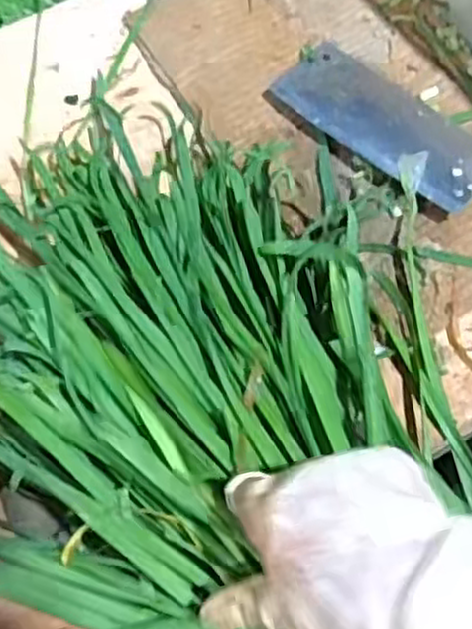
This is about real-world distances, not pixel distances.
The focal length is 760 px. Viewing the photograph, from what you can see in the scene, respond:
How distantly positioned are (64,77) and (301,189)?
207 mm

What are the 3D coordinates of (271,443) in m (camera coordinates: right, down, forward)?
(0.020, 0.072, 0.420)

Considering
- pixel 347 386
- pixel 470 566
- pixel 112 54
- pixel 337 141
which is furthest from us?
pixel 112 54

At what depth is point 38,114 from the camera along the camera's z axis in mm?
580

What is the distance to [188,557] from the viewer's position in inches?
15.36

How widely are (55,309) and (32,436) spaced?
0.082 m

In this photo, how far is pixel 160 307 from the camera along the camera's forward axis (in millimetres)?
472

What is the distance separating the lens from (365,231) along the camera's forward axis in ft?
1.729

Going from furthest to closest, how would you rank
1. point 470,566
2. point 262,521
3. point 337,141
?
1. point 337,141
2. point 262,521
3. point 470,566

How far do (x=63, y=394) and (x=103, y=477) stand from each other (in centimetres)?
5.3

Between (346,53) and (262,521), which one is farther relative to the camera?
(346,53)

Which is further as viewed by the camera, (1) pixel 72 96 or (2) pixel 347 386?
(1) pixel 72 96

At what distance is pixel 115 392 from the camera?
16.92 inches

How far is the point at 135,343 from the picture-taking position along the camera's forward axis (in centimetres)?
45.5

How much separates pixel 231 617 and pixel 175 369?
0.492ft

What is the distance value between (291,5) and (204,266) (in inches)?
10.21

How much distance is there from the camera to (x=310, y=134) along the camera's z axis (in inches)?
21.97

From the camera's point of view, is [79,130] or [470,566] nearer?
[470,566]

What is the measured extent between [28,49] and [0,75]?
0.102 ft

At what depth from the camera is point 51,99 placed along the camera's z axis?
0.586m

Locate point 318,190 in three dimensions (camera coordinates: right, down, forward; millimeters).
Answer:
(59, -87, 537)

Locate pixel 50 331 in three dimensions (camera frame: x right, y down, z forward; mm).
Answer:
(-109, 11, 454)

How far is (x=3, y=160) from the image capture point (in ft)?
1.852
